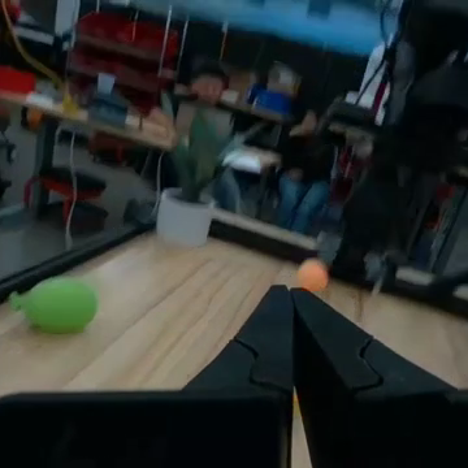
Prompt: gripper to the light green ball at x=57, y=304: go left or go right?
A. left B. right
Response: A

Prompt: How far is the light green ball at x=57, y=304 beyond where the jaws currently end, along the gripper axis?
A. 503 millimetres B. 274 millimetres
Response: B

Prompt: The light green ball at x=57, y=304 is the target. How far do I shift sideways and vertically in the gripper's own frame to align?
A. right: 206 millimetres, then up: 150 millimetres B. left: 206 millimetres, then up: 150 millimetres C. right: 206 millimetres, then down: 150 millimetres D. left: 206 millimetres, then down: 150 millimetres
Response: D

